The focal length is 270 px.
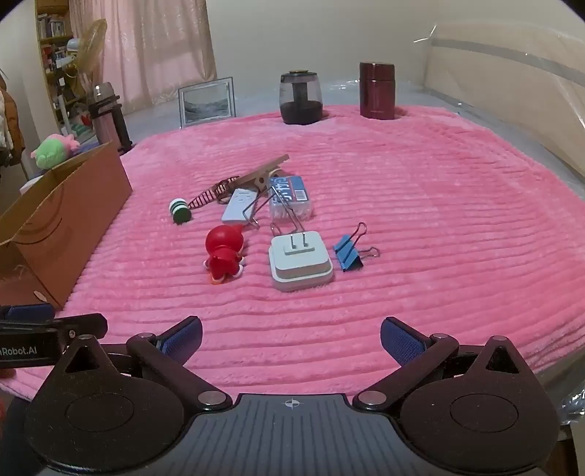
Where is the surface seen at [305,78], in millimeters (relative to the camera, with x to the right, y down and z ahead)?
(35, -484, 654)

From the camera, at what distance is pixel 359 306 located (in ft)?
0.855

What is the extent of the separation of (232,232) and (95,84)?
2610mm

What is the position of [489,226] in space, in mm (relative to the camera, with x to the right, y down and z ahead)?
(298, -40, 335)

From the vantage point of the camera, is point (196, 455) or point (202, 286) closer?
point (196, 455)

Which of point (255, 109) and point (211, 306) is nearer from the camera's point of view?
point (211, 306)

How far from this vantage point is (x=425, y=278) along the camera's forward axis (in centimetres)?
27.7

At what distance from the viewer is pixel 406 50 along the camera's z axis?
1168 mm

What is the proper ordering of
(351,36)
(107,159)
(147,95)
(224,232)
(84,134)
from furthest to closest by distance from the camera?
(147,95) → (84,134) → (351,36) → (107,159) → (224,232)

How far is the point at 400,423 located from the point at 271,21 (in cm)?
162.3

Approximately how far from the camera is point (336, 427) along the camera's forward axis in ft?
0.157

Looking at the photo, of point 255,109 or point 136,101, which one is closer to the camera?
point 255,109

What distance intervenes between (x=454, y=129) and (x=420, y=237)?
551 mm

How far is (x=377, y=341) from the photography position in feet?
0.750

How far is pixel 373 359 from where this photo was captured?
8.48 inches

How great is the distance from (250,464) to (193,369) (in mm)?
212

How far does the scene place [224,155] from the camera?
1.903ft

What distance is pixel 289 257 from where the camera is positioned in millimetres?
283

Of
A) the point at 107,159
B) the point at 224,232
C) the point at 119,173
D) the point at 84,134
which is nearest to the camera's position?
the point at 224,232

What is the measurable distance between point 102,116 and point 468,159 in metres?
1.082

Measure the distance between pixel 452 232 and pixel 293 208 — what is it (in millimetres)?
223

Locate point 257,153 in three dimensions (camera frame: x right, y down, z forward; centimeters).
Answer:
(-7.7, -21.4, 56.3)

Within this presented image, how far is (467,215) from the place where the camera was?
35.6cm
